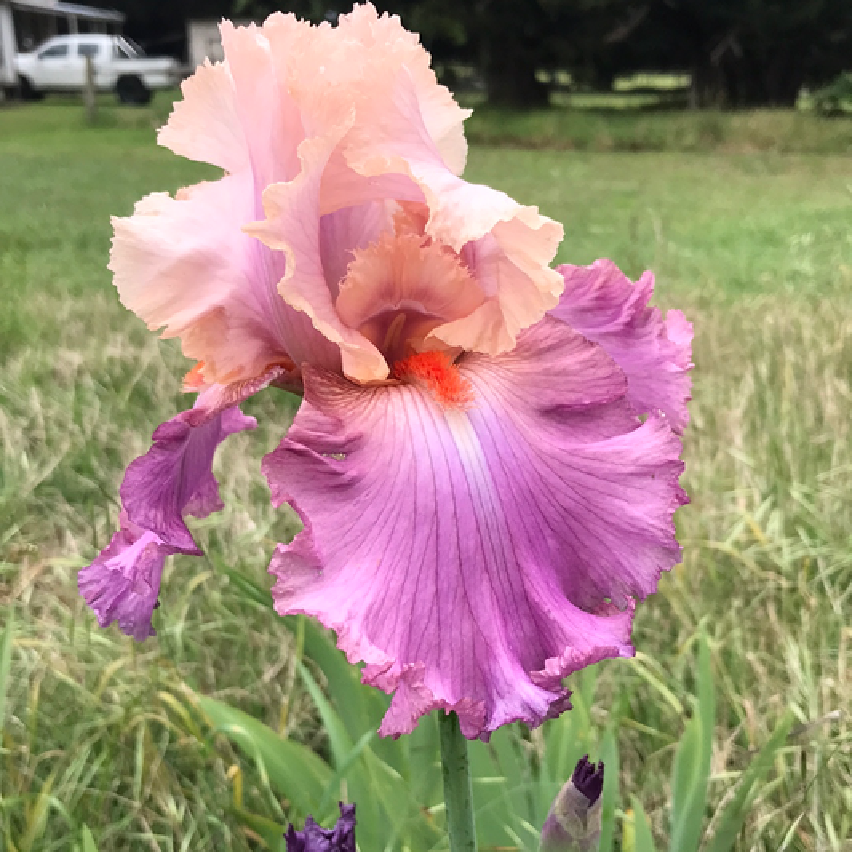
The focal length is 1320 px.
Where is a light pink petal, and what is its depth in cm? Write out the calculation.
Position in the image: (478, 526)
Opposite edges: (277, 603), (676, 453)
Span in the image = √((676 - 277)² + (603 - 453)²) = 426 px
Real span ≈ 9.0 cm
Depth = focal length · real span / span in the image = 1320 · 9.0 / 426 = 27.9 cm
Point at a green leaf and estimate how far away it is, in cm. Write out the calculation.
Position in the image: (274, 755)
Opposite edges: (200, 696), (331, 814)
Span in the image = √((331 - 200)² + (814 - 696)²) = 176 px
Real span ≈ 5.2 cm
Depth = focal length · real span / span in the image = 1320 · 5.2 / 176 = 39.0 cm
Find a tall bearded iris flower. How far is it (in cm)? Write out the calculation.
Position in the image: (400, 382)
Opposite edges: (227, 24), (566, 702)
Span in the image = √((566 - 227)² + (702 - 24)²) = 758 px
Real span ≈ 17.1 cm
Depth = focal length · real span / span in the image = 1320 · 17.1 / 758 = 29.8 cm
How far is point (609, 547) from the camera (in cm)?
28.2
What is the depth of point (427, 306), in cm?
31.2
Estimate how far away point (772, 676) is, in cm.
49.0
